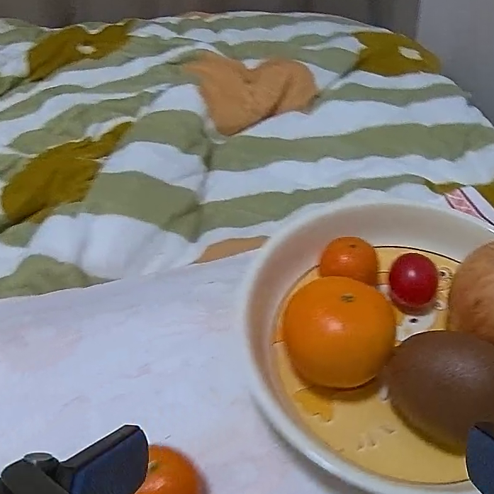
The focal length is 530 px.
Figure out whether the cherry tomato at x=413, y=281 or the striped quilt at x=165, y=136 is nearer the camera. cherry tomato
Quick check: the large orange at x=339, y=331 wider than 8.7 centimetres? no
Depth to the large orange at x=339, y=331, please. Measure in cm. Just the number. 25.0
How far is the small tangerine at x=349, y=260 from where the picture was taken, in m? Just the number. 0.298
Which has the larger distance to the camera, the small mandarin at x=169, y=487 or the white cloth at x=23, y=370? white cloth
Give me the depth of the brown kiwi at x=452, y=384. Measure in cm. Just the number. 23.7
